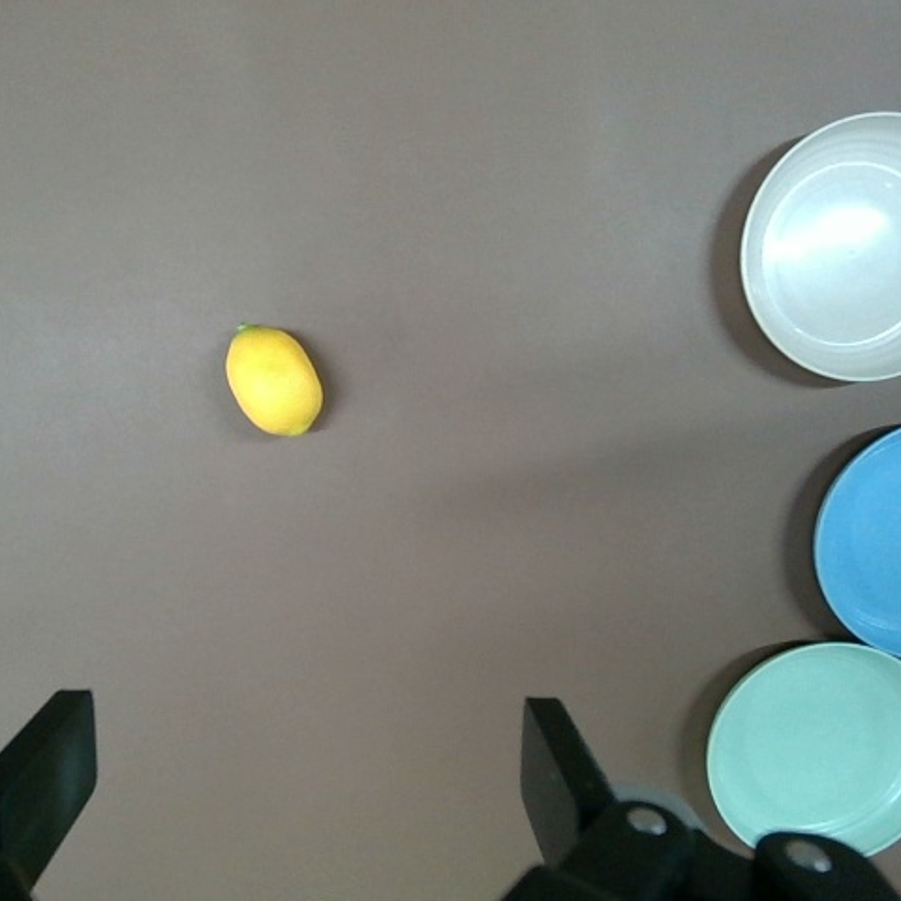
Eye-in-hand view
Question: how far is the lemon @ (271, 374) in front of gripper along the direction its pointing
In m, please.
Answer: 0.369 m from the fingertips.

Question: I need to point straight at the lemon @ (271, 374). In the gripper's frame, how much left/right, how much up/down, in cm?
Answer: Go 5.1 cm left and 9.1 cm up.

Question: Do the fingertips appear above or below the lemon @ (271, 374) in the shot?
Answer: In the shot, the fingertips are below the lemon @ (271, 374).

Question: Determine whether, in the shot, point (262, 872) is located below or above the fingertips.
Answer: Point (262, 872) appears below the fingertips in the shot.

